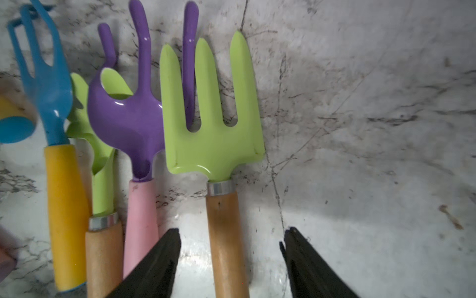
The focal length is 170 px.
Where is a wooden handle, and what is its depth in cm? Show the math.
Location: (230, 277)
Edge pixels: (210, 248), (242, 244)
Apparent size = √((242 - 210)² + (248 - 244)²) = 32 px
True size ≈ 2.1 cm
Distance = focal length × true size / apparent size = 170 × 2.1 / 32 = 11.2 cm
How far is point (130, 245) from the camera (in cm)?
11.3
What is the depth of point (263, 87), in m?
0.124
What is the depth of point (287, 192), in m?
0.123
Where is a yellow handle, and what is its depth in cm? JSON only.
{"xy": [68, 209], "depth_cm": 12.6}
